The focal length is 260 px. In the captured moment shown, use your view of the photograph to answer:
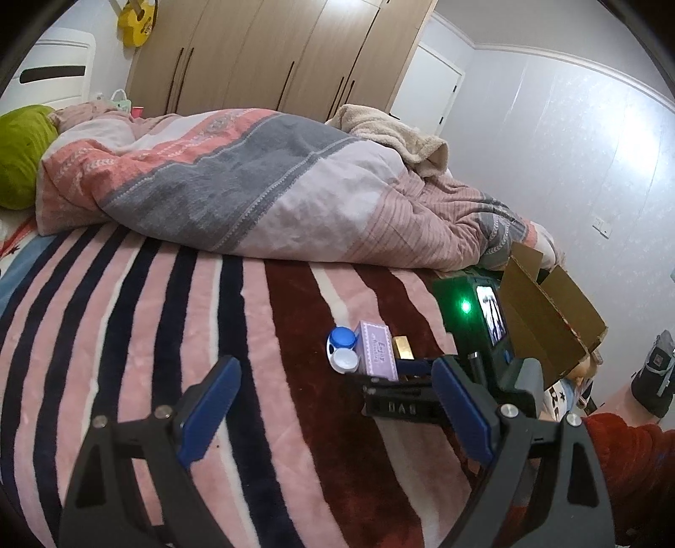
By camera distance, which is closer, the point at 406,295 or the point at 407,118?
the point at 406,295

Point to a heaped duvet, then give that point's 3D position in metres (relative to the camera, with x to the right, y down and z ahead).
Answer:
(253, 181), at (-0.132, -0.164, 0.373)

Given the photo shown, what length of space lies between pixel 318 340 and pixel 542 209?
2202mm

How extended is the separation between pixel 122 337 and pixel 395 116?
2.96 m

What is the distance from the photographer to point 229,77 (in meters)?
1.27

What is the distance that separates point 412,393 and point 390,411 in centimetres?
2.2

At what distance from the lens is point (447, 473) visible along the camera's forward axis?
0.20 metres

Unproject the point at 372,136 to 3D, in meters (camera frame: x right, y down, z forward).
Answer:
(0.105, -0.442, 0.671)

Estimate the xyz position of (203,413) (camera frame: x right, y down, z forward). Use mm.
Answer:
(-47, 45, 75)

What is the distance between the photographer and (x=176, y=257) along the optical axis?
1.060 ft

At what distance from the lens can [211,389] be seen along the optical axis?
85mm

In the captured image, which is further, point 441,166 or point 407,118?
point 407,118

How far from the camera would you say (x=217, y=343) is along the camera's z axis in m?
0.24

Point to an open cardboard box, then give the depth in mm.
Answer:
[549, 321], 217 mm

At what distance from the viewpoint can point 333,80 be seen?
1509 mm

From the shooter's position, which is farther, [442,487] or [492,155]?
[492,155]

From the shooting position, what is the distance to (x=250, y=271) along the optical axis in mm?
353

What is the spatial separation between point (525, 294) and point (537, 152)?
2248 mm

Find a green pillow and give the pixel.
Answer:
(21, 156)

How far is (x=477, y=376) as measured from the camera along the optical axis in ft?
0.46

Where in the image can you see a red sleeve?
(625,464)
